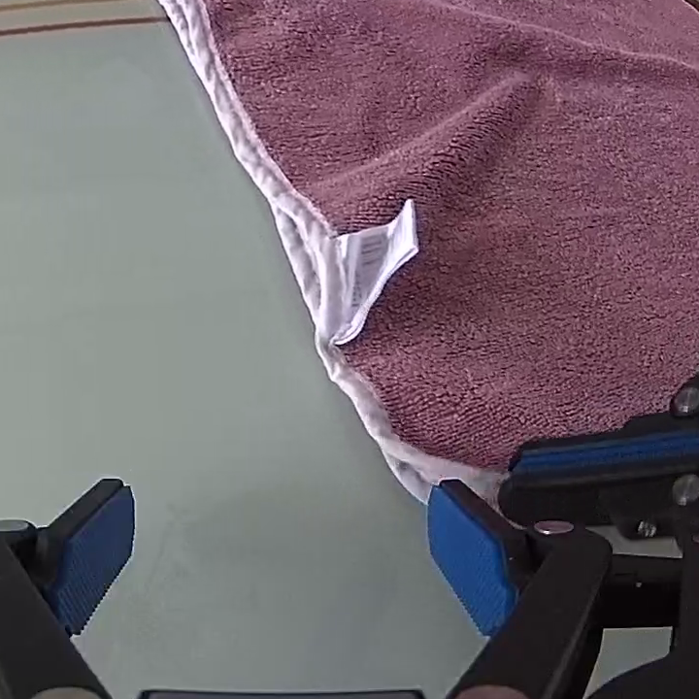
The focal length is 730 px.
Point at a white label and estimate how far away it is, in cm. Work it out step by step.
Pixel: (374, 253)
Endpoints: (337, 246), (386, 281)
Apparent span = √((386 − 337)² + (281 − 246)²) = 60 px
True span ≈ 1.8 cm
Distance from the camera = focal length × true span ÷ apparent span = 730 × 1.8 ÷ 60 = 21.9 cm
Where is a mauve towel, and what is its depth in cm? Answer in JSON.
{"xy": [612, 187], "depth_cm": 29.2}
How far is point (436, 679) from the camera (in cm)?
17.6
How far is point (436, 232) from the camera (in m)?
0.246
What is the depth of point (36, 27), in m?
0.281
